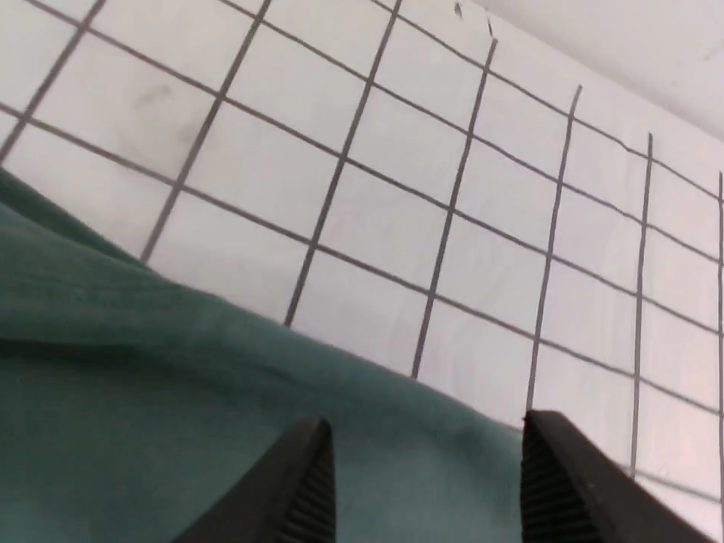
Query: Find the depth of the spot at (497, 145). (Unit: millimeters) No need to be exact.
Result: 323 mm
Query: Is the spot at (424, 348) less than 500 mm away from where the picture was taken? Write 1 for yes and 0 for no.
Result: 1
Query: What's the depth of the spot at (266, 59) in this frame, in millimeters? No need to be exact.
Result: 293 mm
Query: Say the depth of the spot at (184, 250). (Unit: millimeters) No need to be exact.
Result: 243 mm
